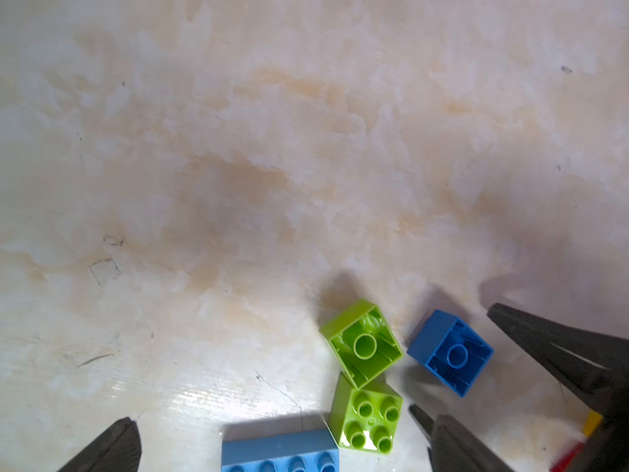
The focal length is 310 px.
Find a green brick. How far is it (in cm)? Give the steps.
Pixel: (360, 338)
Endpoints: (338, 357), (389, 327)
Size in the image = √((389 − 338)² + (357 − 327)²) = 59 px
Actual size ≈ 3.1 cm
Depth = focal length × actual size / size in the image = 310 × 3.1 / 59 = 16.3 cm
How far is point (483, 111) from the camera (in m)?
0.190
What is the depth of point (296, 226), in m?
0.175
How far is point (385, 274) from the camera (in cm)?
18.6
